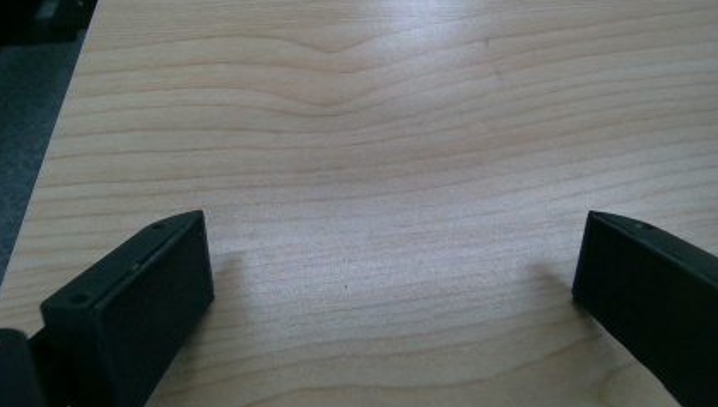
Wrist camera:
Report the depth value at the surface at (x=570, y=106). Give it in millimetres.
122 mm
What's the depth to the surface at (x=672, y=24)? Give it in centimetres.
14.0 cm
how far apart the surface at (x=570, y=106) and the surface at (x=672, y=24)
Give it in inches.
2.5 in
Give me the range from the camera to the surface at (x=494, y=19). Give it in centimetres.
14.1 cm
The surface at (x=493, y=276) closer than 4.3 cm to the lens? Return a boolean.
False
